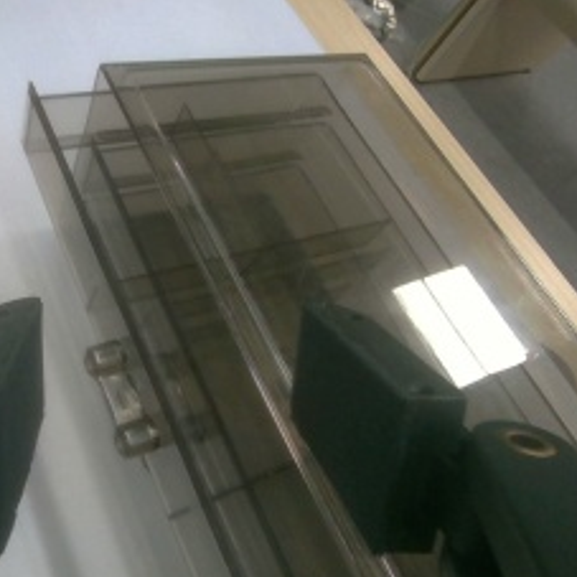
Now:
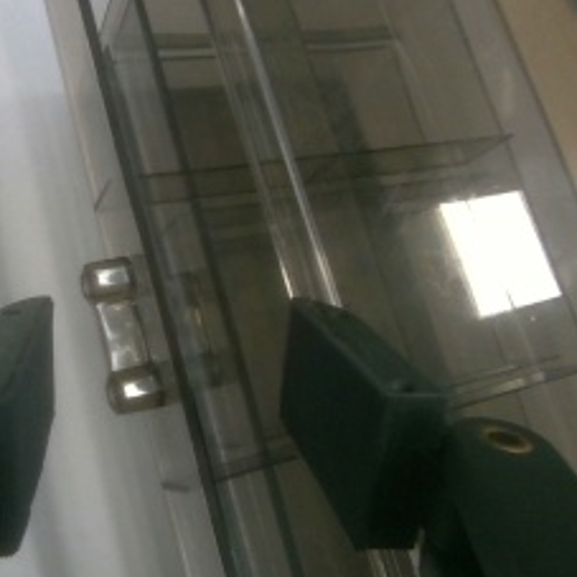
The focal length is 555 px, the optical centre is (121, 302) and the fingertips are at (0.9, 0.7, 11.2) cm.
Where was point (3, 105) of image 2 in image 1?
out of view
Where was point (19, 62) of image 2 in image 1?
[8, 211]
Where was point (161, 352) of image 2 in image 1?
[153, 406]
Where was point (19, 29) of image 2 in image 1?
[5, 186]
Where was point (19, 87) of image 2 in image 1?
[9, 230]
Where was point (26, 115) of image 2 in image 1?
[18, 251]
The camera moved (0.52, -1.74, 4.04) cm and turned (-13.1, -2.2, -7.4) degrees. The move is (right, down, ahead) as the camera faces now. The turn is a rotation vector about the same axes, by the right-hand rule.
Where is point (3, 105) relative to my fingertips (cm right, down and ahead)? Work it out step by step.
Same point in image 1: out of view, so can't triangulate
Estimated depth ≈ 22.8 cm
Right of the camera = (x - centre x) * depth / focal length = (3 - 121) * 22.8 / 555 = -4.8 cm
Down from the camera = (y - centre y) * depth / focal length = (105 - 302) * 22.8 / 555 = -8.1 cm
Offset = (right, down, depth) - fingertips = (-4.8, -8.1, 22.8) - (0.9, 0.7, 11.2) = (-5.7, -8.8, 11.6) cm
Is that point where the fingertips would close? no
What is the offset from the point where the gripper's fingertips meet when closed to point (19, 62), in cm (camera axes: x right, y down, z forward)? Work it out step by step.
Same point in image 1: (8, 211)
Lens distortion: small
Corrected for the turn = (8, 211) rotated by (13.1, 2.2, 7.4) degrees = (45, 61)
Parallax in x = 45 - 19 = 26 px
Pixels from centre = 45 - 121 = -76 px
Depth = (focal length * move right - pixels from centre * move ahead) / parallax = (555 * 0.52 - (-76) * 4.04) / 26 = (288.6 - (-307.04)) / 26 = 595.64 / 26 = 22.9 cm
Right of the camera = (x - centre x) * depth / focal length = (19 - 121) * 22.9 / 555 = -4.2 cm
Down from the camera = (y - centre y) * depth / focal length = (62 - 302) * 22.9 / 555 = -9.9 cm
Offset = (right, down, depth) - fingertips = (-4.2, -9.9, 22.9) - (0.9, 0.7, 11.2) = (-5.1, -10.6, 11.7) cm
Is that point where the fingertips would close? no
